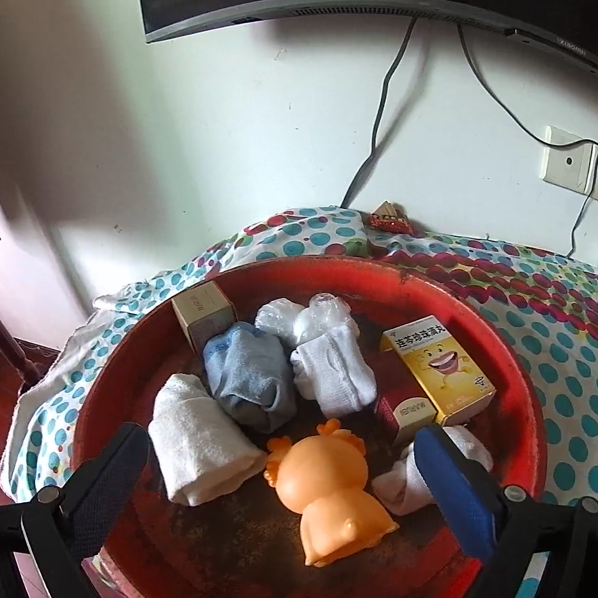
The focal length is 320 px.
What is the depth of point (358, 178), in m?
0.402
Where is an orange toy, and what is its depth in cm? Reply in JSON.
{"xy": [329, 496], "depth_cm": 14.5}
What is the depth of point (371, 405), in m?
0.219
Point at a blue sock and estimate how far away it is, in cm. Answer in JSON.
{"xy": [251, 382], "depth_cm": 19.2}
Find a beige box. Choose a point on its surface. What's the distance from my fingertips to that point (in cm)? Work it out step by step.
Where the fingertips would meet: pixel (280, 418), depth ~ 13.1 cm
Beige box: pixel (204, 314), depth ~ 24.9 cm
Forward = object depth - fingertip depth = 24.9 - 13.1 = 11.8 cm
Right of the fingertips ~ -6.0 cm
Down from the fingertips ~ -5.1 cm
Straight-line distance = sqrt(forward**2 + right**2 + down**2) = sqrt(11.8**2 + (-6.0)**2 + (-5.1)**2) = 14.2 cm
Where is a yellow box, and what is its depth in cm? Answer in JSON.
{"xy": [438, 371], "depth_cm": 20.5}
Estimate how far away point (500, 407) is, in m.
0.200
